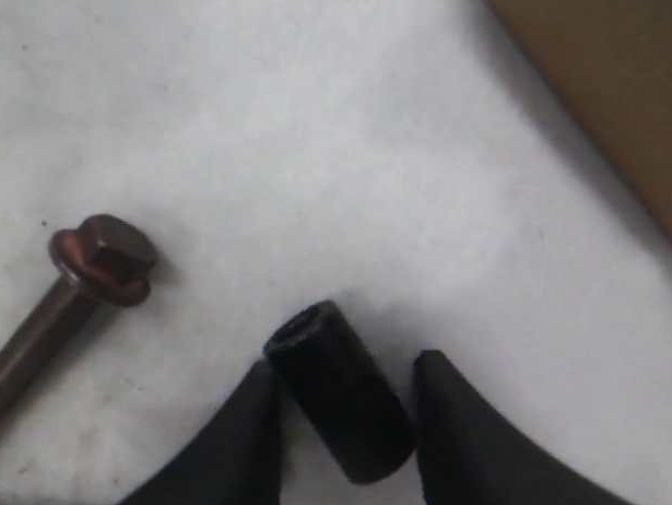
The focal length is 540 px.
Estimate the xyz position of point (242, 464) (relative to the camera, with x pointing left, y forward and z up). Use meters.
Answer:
(0.013, 0.078, -0.030)

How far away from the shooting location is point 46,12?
0.087 m

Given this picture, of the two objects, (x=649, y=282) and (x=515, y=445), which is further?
(x=649, y=282)

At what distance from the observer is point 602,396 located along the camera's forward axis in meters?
0.112

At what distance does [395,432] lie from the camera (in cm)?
10.4

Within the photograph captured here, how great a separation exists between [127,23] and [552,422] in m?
0.111

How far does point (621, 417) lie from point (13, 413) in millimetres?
120

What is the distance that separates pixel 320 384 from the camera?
3.86 inches

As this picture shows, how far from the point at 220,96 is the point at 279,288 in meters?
0.036

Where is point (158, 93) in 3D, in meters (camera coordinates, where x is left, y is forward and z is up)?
(0.031, 0.093, 0.028)

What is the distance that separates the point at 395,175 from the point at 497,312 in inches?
1.35

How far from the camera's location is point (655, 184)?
0.099 m

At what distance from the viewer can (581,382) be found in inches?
4.36

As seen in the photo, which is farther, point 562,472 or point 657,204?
point 657,204

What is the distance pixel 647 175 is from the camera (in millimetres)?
98

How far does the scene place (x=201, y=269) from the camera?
0.099 m

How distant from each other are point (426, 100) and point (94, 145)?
5.9 cm

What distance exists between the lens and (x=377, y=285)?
0.102 meters

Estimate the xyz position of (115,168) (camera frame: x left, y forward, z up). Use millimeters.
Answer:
(38, 93, 15)

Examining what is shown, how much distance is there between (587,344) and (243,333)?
0.226 ft

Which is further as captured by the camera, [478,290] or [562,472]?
[478,290]
